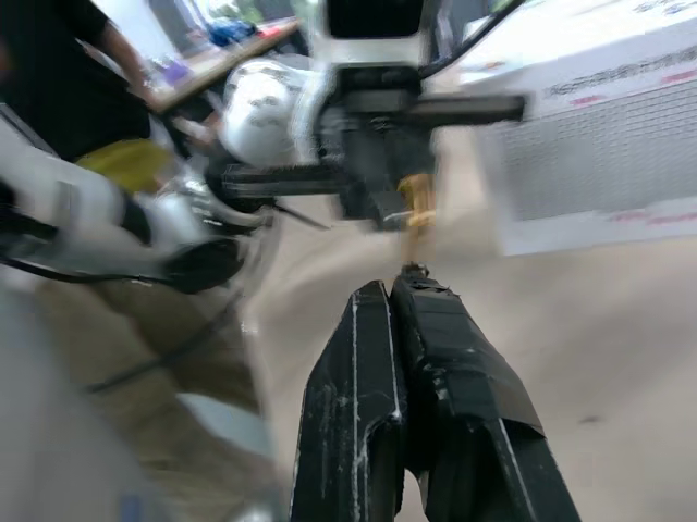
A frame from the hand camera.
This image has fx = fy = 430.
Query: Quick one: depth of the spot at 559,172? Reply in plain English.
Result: I'd say 27.2cm.
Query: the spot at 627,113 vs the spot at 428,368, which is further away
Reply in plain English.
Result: It would be the spot at 627,113.
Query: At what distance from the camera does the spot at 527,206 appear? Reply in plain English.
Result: That's 29.4cm.
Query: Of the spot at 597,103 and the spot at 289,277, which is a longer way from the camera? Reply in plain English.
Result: My answer is the spot at 289,277.
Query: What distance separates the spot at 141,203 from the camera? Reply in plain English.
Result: Roughly 30.6cm.
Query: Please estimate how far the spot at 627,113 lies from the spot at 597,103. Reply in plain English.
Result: Around 1.8cm.
